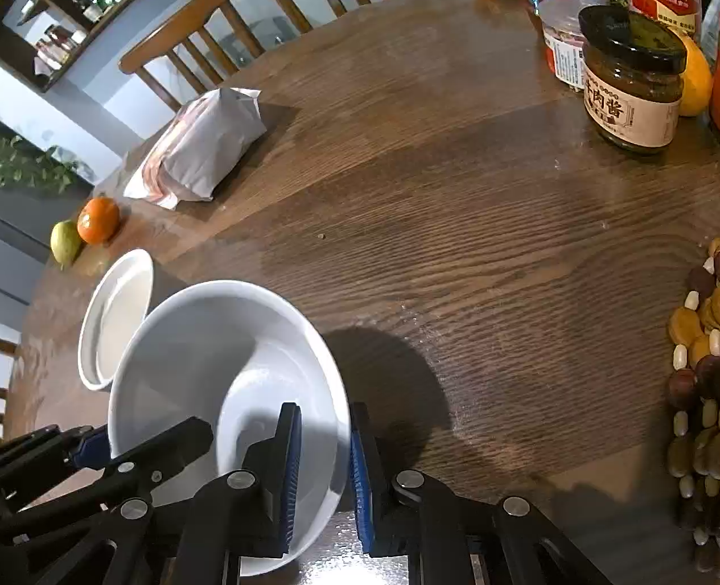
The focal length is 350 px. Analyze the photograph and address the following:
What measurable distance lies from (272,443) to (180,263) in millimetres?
213

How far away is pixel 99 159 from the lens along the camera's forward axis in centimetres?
107.1

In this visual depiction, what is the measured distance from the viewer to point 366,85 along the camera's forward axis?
25.8 cm

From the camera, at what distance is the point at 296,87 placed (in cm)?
30.6

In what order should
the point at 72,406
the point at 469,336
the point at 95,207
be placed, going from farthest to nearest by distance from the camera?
the point at 95,207 → the point at 72,406 → the point at 469,336

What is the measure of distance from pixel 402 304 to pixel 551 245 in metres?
0.077

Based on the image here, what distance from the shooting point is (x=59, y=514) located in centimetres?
6.2

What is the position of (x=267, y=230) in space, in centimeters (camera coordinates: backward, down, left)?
(-22.5, -4.2, 6.1)

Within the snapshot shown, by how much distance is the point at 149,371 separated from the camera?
14.0 cm

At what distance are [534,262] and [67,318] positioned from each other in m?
0.498

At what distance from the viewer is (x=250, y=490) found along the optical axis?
6.8 cm

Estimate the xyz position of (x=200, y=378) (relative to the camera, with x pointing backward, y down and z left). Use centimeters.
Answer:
(-15.5, 4.1, 7.7)

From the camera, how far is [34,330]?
0.409 m

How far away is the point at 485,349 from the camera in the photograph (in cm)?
13.9

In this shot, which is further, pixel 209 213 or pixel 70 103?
pixel 70 103

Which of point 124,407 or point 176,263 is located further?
point 176,263

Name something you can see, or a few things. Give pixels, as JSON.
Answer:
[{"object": "dark-lidded jar", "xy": [633, 81]}]

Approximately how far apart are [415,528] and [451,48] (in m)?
0.322
